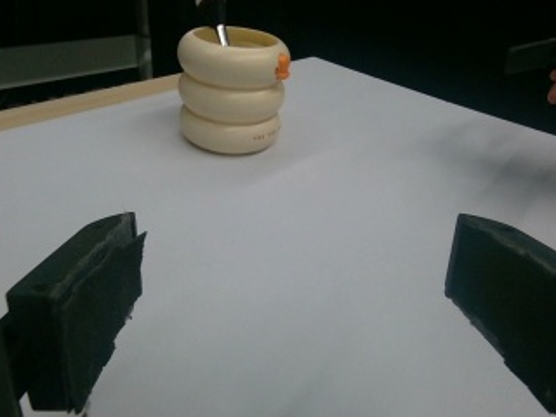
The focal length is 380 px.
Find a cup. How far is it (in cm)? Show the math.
Position in the image: (233, 75)
Opposite edges: (179, 90), (284, 90)
Span in pixels = 284 - 179 = 105 px
True span ~ 9.6 cm
Depth = focal length * true span / span in pixels = 380 * 9.6 / 105 = 34.7 cm
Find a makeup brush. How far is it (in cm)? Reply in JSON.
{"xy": [211, 18], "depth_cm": 36.6}
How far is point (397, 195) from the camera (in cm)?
34.9
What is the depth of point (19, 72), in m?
1.513
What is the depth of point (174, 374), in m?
0.191
